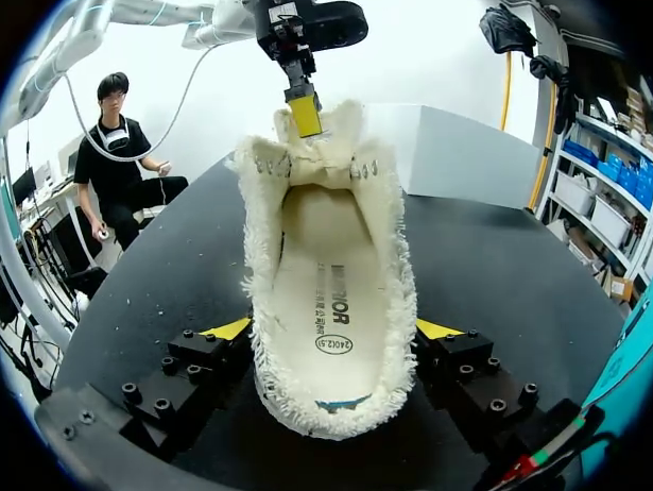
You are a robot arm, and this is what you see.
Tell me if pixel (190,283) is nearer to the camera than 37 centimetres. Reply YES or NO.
YES
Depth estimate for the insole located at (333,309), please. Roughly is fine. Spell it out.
eleven centimetres
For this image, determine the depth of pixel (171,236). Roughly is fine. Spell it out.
twenty-one centimetres
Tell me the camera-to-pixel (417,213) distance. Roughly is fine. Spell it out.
twenty-seven centimetres
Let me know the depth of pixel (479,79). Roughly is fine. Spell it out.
one hundred nine centimetres
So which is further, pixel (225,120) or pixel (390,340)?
pixel (225,120)
